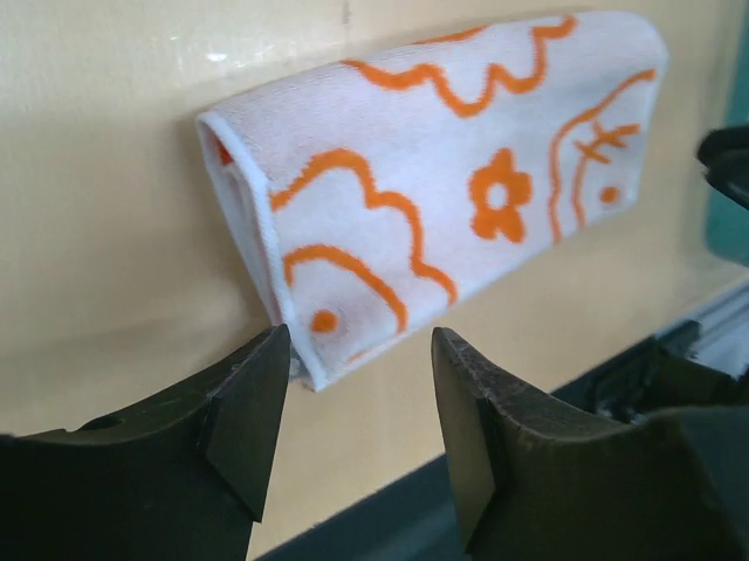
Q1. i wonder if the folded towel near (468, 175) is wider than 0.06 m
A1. Yes.

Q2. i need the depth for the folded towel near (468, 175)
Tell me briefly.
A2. The depth is 0.217 m.

